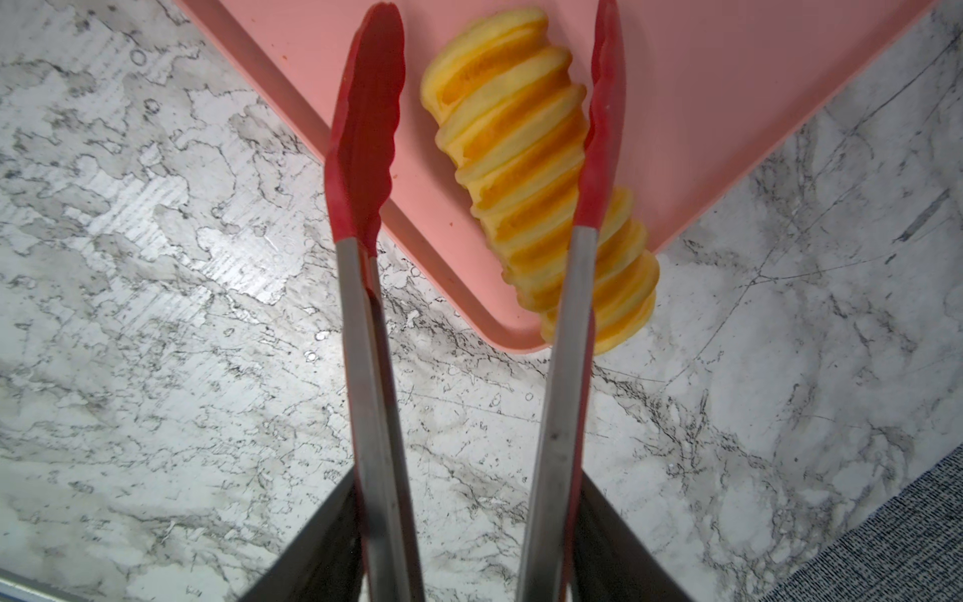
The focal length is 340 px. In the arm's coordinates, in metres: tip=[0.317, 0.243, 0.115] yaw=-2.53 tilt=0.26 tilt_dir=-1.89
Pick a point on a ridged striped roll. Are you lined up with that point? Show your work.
Ridged striped roll: at (503, 99)
Spot straight below the gripper: (425, 327)
Error right in the picture: about 0.028 m
Error up in the picture: about 0.100 m
Picture right, in the arm's axes = (cos(yaw), sin(yaw)) = (cos(-2.53), sin(-2.53)) = (-0.819, -0.574)
Picture up, in the arm's axes = (-sin(yaw), cos(yaw)) = (0.574, -0.819)
Move = error right * picture right + error up * picture up = 0.028 * (-0.819, -0.574) + 0.100 * (0.574, -0.819) = (0.034, -0.098) m
New position = tip + move = (0.317, 0.243) + (0.034, -0.098) = (0.351, 0.145) m
Distance to move = sqrt(0.034^2 + (-0.098)^2) = 0.104 m
Lined up (within 0.02 m)? 0.104 >= 0.02, so no
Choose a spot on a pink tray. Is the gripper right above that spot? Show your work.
Pink tray: at (737, 67)
Spot straight below the gripper: (425, 327)
Error right in the picture: about 0.164 m
Error up in the picture: about 0.124 m
Picture right, in the arm's axes = (cos(yaw), sin(yaw)) = (cos(-2.53), sin(-2.53)) = (-0.819, -0.574)
Picture up, in the arm's axes = (-sin(yaw), cos(yaw)) = (0.574, -0.819)
Move = error right * picture right + error up * picture up = 0.164 * (-0.819, -0.574) + 0.124 * (0.574, -0.819) = (-0.063, -0.196) m
New position = tip + move = (0.317, 0.243) + (-0.063, -0.196) = (0.254, 0.047) m
Distance to move = sqrt((-0.063)^2 + (-0.196)^2) = 0.206 m
Lined up (within 0.02 m)? 0.206 >= 0.02, so no
